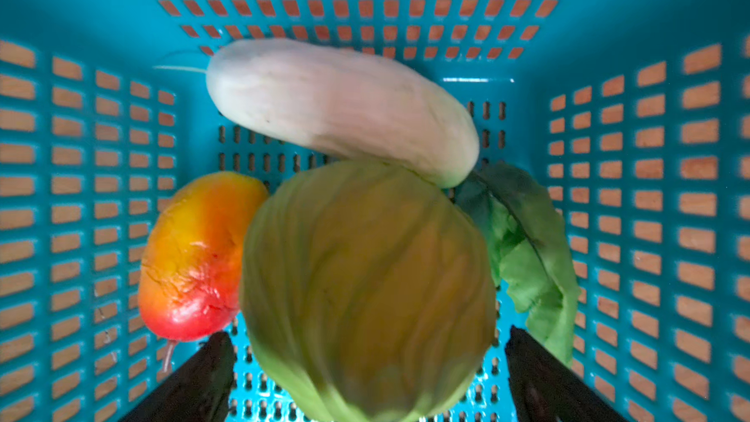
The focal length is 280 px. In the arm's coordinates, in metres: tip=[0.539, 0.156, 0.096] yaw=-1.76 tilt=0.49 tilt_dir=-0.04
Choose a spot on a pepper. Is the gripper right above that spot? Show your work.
Pepper: pixel (196, 257)
Spot straight below the gripper: (367, 344)
Offset right in the picture ≈ -0.078 m
Offset up in the picture ≈ 0.020 m
Picture right, in the arm's axes = (cos(yaw), sin(yaw)) = (cos(-1.76), sin(-1.76)) = (-0.188, -0.982)
Picture up, in the arm's axes = (-sin(yaw), cos(yaw)) = (0.982, -0.188)
Move = offset right × picture right + offset up × picture up = -0.078 × (-0.188, -0.982) + 0.020 × (0.982, -0.188) = (0.034, 0.073) m
Goal = tip + move = (0.539, 0.156) + (0.034, 0.073) = (0.573, 0.229) m
Length of the move = √(0.034² + 0.073²) = 0.081 m
Lined up (within 0.02 m)? 0.081 ≥ 0.02, so no
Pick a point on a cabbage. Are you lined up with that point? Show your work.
Cabbage: pixel (366, 288)
Spot straight below the gripper: (367, 344)
Offset right in the picture ≈ 0.001 m
Offset up in the picture ≈ 0.023 m
Picture right, in the arm's axes = (cos(yaw), sin(yaw)) = (cos(-1.76), sin(-1.76)) = (-0.188, -0.982)
Picture up, in the arm's axes = (-sin(yaw), cos(yaw)) = (0.982, -0.188)
Move = offset right × picture right + offset up × picture up = 0.001 × (-0.188, -0.982) + 0.023 × (0.982, -0.188) = (0.022, -0.005) m
Goal = tip + move = (0.539, 0.156) + (0.022, -0.005) = (0.561, 0.151) m
Length of the move = √(0.022² + (-0.005)²) = 0.023 m
Lined up (within 0.02 m)? 0.023 ≥ 0.02, so no
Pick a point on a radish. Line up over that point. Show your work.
Radish: pixel (339, 109)
Spot straight below the gripper: (367, 344)
Offset right in the picture ≈ -0.014 m
Offset up in the picture ≈ 0.079 m
Picture right, in the arm's axes = (cos(yaw), sin(yaw)) = (cos(-1.76), sin(-1.76)) = (-0.188, -0.982)
Picture up, in the arm's axes = (-sin(yaw), cos(yaw)) = (0.982, -0.188)
Move = offset right × picture right + offset up × picture up = -0.014 × (-0.188, -0.982) + 0.079 × (0.982, -0.188) = (0.080, -0.001) m
Goal = tip + move = (0.539, 0.156) + (0.080, -0.001) = (0.619, 0.155) m
Length of the move = √(0.080² + (-0.001)²) = 0.080 m
Already lined up (within 0.02 m)? 0.080 ≥ 0.02, so no
